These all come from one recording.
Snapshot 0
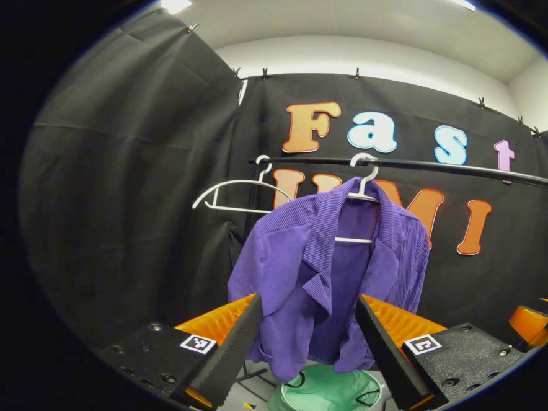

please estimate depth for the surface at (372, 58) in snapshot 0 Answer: 758 mm.
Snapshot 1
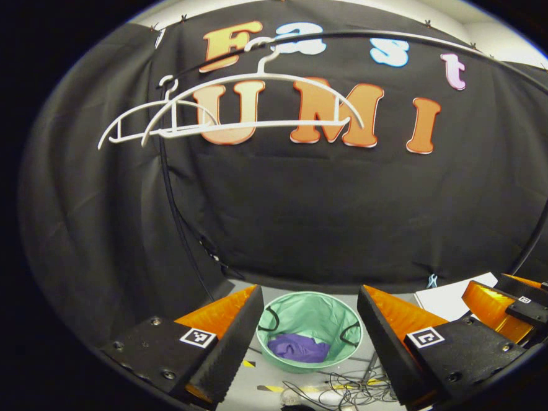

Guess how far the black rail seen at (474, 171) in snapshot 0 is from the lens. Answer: 185 mm.
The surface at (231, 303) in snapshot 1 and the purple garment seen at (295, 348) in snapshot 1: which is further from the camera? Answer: The purple garment seen at (295, 348) in snapshot 1.
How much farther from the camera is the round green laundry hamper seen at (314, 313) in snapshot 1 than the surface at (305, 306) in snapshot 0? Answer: 390 mm.
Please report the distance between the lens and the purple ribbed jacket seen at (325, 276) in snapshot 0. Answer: 317 mm.
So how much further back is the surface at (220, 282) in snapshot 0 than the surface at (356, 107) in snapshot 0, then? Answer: 197 mm.
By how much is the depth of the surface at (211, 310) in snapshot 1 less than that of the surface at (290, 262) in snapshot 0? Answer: 219 mm.
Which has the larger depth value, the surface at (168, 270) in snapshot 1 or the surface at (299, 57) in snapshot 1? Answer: The surface at (168, 270) in snapshot 1.
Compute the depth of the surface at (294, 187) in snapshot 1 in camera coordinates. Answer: 858 mm.
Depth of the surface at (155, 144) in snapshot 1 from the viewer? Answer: 803 mm.
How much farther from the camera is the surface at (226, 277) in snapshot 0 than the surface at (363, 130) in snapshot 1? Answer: 353 mm.
